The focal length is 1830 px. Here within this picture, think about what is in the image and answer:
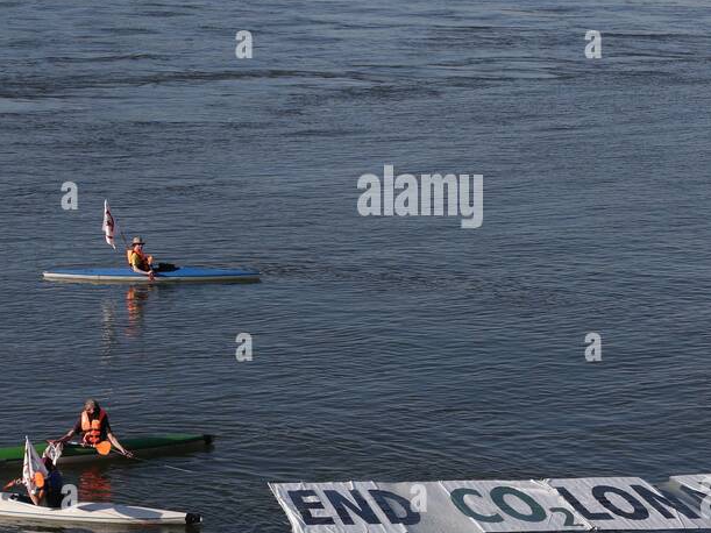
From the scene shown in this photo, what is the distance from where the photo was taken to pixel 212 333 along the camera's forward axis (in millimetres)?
43882

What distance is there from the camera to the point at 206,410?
3838cm

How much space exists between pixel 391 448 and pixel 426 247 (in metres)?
16.2

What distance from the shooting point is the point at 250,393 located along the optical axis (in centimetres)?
3941

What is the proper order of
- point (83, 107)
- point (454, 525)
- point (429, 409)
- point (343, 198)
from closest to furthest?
point (454, 525) → point (429, 409) → point (343, 198) → point (83, 107)

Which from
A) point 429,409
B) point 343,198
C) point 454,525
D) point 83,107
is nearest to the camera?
point 454,525

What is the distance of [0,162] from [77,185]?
4.25 metres

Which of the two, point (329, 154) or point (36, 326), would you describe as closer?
point (36, 326)

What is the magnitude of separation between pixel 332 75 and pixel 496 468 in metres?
42.9

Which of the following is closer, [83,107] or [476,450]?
[476,450]

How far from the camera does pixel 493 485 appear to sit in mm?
34152

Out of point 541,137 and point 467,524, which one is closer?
point 467,524

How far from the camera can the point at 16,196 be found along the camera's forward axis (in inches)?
2222

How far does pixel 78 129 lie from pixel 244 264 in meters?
18.4

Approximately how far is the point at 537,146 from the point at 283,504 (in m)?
33.5

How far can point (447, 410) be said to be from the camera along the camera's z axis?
38138 millimetres

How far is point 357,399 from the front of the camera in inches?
1527

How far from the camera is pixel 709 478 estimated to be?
3460 centimetres

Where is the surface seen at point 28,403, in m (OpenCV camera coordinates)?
(-6.85, 2.87, 38.64)

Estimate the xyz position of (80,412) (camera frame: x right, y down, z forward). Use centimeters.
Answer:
(-564, 300, 3784)

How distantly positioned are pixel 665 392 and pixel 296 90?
120 feet

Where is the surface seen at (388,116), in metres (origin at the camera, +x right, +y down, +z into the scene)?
(1.22, -5.58, 68.21)

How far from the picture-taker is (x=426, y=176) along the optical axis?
5928 cm
